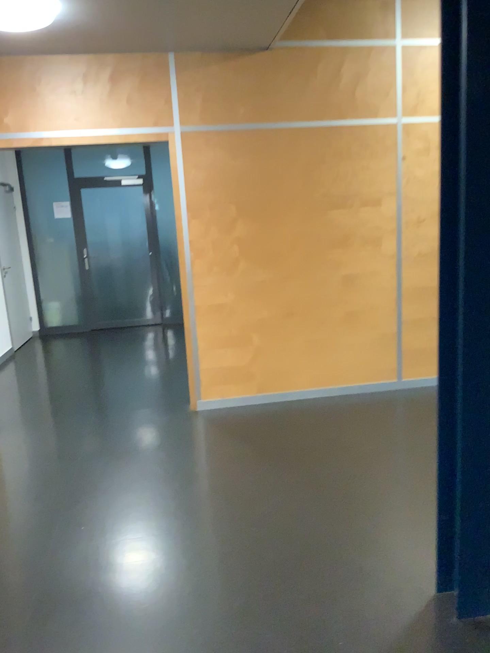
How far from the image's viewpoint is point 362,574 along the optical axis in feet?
7.15

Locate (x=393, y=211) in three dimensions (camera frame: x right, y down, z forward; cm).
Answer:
(114, -82, 414)

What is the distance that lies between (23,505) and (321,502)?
1579 millimetres

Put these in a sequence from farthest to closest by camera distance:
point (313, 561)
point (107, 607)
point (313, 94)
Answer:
point (313, 94) > point (313, 561) > point (107, 607)

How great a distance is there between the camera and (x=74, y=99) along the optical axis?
3668mm

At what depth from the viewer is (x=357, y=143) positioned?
402 centimetres

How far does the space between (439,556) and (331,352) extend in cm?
233

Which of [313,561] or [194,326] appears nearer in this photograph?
[313,561]

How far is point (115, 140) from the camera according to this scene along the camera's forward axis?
371 cm

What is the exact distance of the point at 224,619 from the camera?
1.91 m

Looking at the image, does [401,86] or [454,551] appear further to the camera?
[401,86]

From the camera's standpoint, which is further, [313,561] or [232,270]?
[232,270]

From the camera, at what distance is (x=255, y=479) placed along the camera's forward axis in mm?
3037

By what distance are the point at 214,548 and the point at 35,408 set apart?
2587 mm

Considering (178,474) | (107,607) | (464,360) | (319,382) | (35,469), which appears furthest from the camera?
(319,382)

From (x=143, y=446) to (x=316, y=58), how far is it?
117 inches

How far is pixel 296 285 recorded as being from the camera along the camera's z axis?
13.6ft

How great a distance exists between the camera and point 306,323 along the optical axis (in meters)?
4.20

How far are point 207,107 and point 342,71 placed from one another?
1027 millimetres

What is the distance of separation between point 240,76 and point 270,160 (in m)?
0.62

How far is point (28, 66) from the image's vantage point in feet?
11.9

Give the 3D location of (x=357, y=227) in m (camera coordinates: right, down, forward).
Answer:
(0.87, -0.71, 4.12)

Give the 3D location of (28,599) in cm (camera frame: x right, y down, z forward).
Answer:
(-85, 110, 212)
